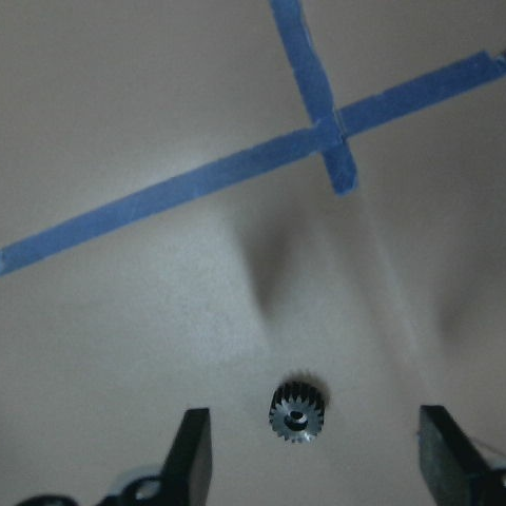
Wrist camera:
How much jaw opening does the gear require (centimetres)?
=> Around 2 centimetres
How far does the camera sit from the gear (centimetres)?
=> Around 19 centimetres
